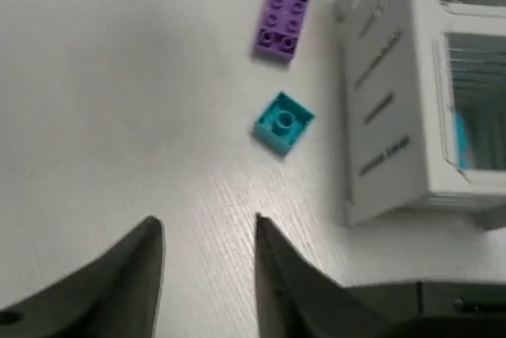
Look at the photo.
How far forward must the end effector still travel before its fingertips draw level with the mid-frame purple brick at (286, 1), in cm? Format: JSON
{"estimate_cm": 26.4}

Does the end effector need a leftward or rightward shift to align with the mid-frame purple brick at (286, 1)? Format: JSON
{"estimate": "right"}

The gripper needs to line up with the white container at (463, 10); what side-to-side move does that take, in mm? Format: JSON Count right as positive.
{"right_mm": 129}

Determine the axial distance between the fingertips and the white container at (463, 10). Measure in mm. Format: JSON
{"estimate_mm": 151}

